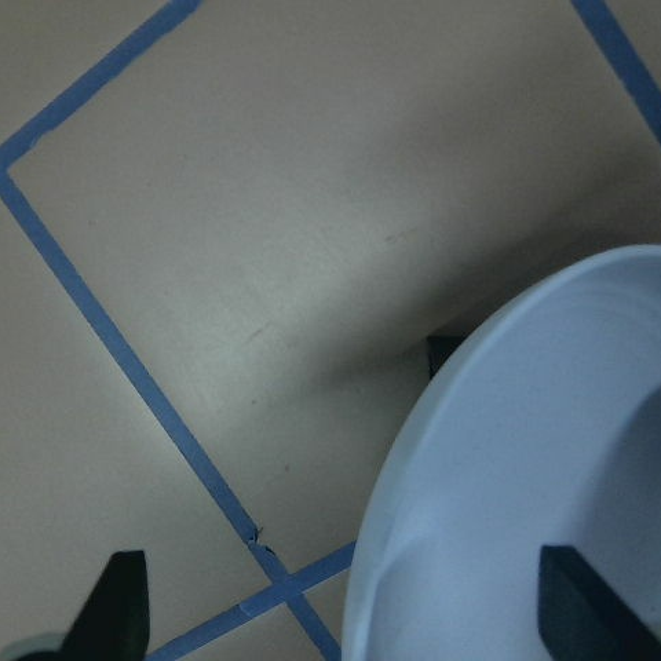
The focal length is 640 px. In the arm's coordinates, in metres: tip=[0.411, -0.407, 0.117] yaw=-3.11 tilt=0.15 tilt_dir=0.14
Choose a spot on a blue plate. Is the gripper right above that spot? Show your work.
Blue plate: at (561, 456)
Where the gripper would land: (338, 562)
Error right in the picture ≈ 0.071 m
Error up in the picture ≈ 0.004 m
Picture right, in the arm's axes = (cos(yaw), sin(yaw)) = (cos(-3.11), sin(-3.11)) = (-1.000, -0.032)
Picture up, in the arm's axes = (-sin(yaw), cos(yaw)) = (0.032, -1.000)
Move = error right × picture right + error up × picture up = 0.071 × (-1.000, -0.032) + 0.004 × (0.032, -1.000) = (-0.071, -0.006) m
Target = tip + move = (0.411, -0.407) + (-0.071, -0.006) = (0.340, -0.413) m
Length of the move = √((-0.071)² + (-0.006)²) = 0.071 m
Lined up (within 0.02 m)? 0.071 ≥ 0.02, so no
